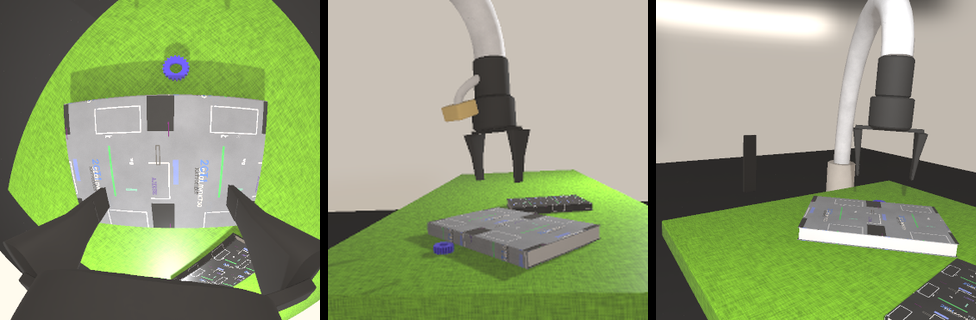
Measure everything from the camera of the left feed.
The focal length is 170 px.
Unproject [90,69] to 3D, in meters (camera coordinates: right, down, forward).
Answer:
(-0.093, -0.115, 0.181)

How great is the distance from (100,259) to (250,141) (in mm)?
336

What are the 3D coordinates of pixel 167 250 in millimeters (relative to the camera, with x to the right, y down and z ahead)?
(9, 152, 251)

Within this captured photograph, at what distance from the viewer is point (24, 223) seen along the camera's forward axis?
4.931 ft

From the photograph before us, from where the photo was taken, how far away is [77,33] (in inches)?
33.83

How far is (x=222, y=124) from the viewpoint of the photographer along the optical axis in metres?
0.163

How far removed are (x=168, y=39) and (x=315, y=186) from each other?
0.320 metres

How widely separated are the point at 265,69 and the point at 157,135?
159mm

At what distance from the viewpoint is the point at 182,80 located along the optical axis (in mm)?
174

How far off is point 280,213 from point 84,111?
0.322m

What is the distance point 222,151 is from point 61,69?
0.242 meters

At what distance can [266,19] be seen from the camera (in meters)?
0.130

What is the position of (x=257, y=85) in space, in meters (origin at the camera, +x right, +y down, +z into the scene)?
(0.116, -0.092, 0.163)

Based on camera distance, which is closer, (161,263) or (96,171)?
(96,171)

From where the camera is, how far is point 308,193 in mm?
194

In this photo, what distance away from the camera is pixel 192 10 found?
14.4 cm

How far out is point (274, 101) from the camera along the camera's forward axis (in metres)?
0.165

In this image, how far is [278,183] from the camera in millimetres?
196

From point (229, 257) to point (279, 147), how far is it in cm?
19.3
